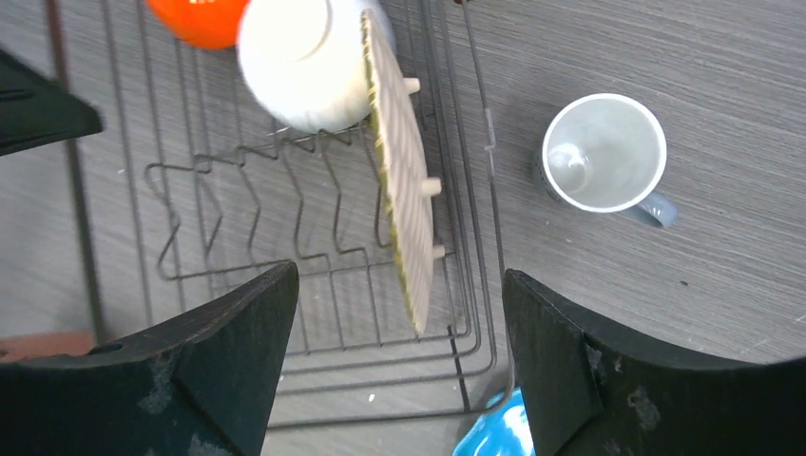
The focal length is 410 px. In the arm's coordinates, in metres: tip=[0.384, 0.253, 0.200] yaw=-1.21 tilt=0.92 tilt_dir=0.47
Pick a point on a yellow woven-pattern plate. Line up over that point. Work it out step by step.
Yellow woven-pattern plate: pixel (395, 132)
Where the gripper would land: (434, 257)
Offset right in the picture ≈ -0.005 m
Offset up in the picture ≈ 0.058 m
Picture right, in the arm's axes = (cos(yaw), sin(yaw)) = (cos(-1.21), sin(-1.21)) = (0.353, -0.936)
Picture up, in the arm's axes = (-sin(yaw), cos(yaw)) = (0.936, 0.353)
Move = offset right · picture right + offset up · picture up = -0.005 · (0.353, -0.936) + 0.058 · (0.936, 0.353) = (0.053, 0.025) m
New position = tip + move = (0.384, 0.253) + (0.053, 0.025) = (0.437, 0.278) m
Distance to move = √(0.053² + 0.025²) = 0.059 m
Already lined up (within 0.02 m)? 0.059 ≥ 0.02, so no
